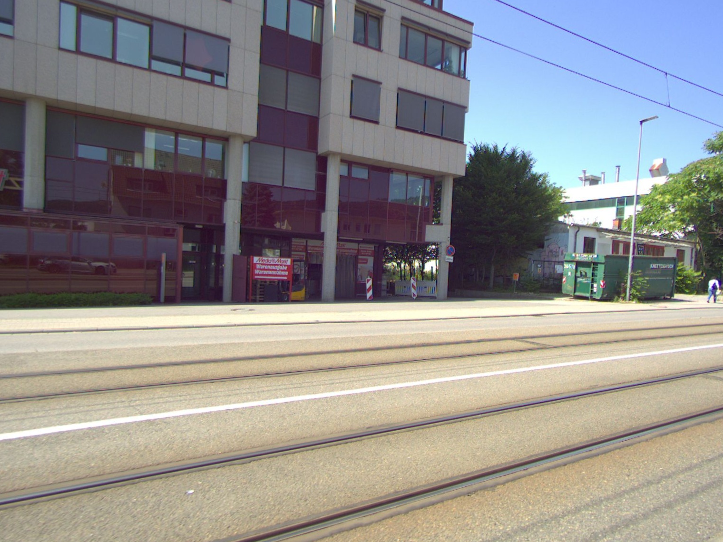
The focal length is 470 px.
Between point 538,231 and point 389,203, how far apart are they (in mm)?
10609

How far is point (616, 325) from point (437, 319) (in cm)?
442

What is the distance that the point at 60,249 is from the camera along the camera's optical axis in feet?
53.4

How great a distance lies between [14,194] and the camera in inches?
673

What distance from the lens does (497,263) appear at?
119 feet

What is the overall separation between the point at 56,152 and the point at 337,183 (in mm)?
12441

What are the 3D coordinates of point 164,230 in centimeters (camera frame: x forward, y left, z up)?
(1823, 779, 154)

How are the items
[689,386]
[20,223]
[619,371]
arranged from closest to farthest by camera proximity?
[689,386] → [619,371] → [20,223]

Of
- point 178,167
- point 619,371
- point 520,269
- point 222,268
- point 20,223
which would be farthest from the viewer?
point 520,269

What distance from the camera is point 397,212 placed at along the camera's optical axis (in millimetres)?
26547

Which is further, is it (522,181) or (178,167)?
(522,181)

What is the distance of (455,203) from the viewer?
31.1 m

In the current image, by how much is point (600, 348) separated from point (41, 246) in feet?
56.6

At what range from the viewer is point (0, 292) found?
50.0 feet

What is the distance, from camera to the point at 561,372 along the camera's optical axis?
20.3 ft

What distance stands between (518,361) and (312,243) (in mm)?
23197

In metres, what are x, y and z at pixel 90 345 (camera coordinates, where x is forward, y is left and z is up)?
(6.68, 3.96, -1.05)

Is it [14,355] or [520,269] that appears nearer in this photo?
[14,355]

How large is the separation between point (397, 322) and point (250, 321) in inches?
147

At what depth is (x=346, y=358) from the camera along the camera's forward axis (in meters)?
6.58

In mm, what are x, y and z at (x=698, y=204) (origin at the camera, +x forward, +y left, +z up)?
(44052, -30747, 5861)

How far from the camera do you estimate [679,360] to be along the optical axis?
291 inches

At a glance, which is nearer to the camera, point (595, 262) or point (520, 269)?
point (595, 262)
